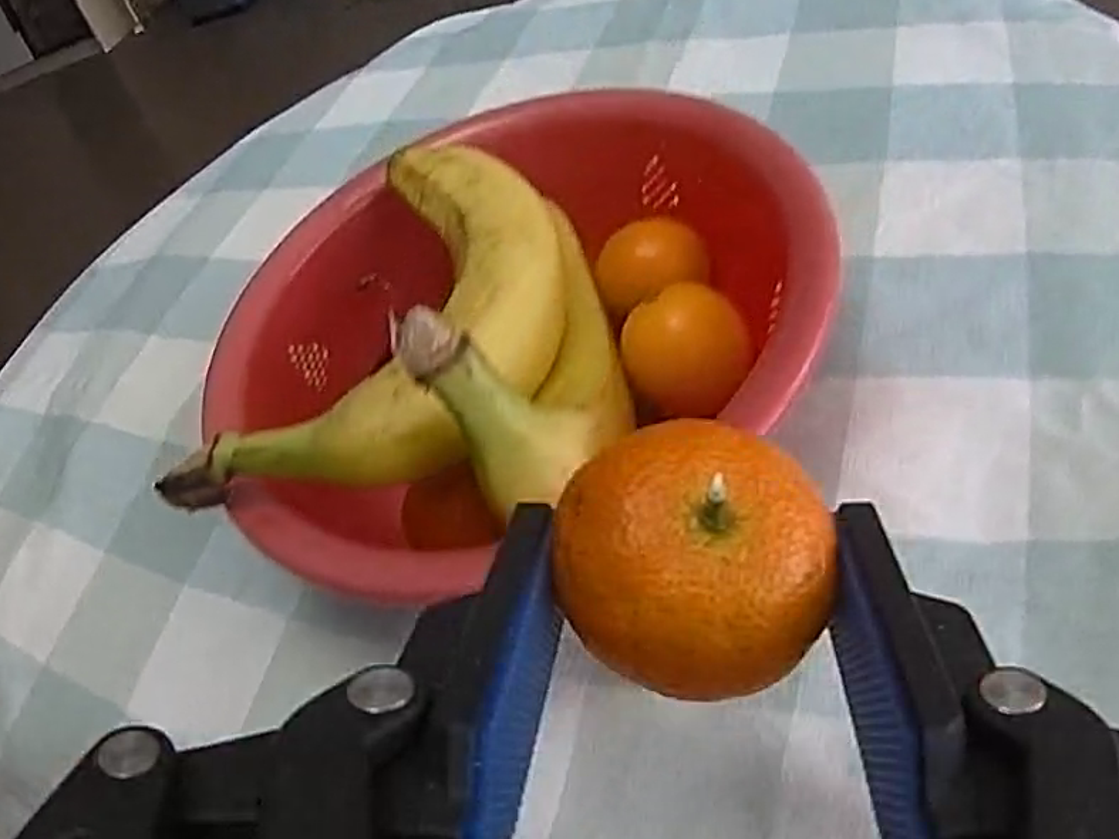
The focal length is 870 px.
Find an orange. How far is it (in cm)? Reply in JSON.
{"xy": [691, 536], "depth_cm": 10.2}
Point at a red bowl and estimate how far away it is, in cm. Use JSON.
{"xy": [613, 158], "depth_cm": 30.7}
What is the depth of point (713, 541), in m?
0.102
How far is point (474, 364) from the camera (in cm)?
17.3
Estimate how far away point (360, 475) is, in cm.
19.4
